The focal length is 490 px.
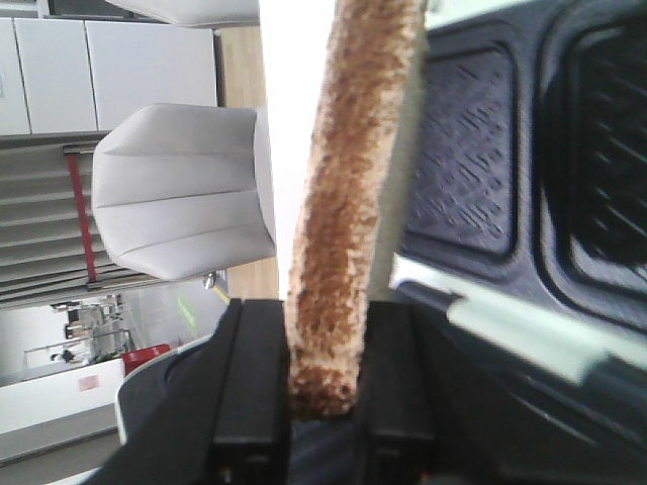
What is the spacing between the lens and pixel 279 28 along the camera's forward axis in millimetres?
611

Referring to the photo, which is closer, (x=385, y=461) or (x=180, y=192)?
(x=385, y=461)

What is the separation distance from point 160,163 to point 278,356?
1404 mm

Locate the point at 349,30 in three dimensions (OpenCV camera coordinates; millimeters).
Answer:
(5, -35, 91)

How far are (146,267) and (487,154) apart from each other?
1264mm

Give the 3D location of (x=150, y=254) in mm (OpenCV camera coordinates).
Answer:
(-489, 96, 1394)

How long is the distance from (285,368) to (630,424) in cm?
16.5

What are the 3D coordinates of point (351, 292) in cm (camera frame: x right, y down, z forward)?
(0.5, 1.3, 9.1)

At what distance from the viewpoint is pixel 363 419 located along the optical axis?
3.29 inches

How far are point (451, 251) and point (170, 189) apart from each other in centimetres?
126.7

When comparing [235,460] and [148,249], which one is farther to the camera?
[148,249]

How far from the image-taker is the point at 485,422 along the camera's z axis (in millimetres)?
72

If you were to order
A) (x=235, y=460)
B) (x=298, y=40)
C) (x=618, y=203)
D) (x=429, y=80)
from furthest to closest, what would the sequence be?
(x=298, y=40) > (x=429, y=80) > (x=618, y=203) > (x=235, y=460)

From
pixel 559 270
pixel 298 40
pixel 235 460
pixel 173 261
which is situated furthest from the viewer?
pixel 173 261

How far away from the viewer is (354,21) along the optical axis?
0.09m

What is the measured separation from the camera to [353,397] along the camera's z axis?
92 millimetres

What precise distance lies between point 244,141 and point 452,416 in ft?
4.73

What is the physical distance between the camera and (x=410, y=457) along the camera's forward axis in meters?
0.08

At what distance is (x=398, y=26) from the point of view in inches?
3.59

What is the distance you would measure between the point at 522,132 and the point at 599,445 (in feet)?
0.45

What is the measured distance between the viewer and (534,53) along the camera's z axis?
22.5 cm

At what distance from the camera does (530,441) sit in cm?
6.9

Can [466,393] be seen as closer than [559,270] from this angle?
Yes
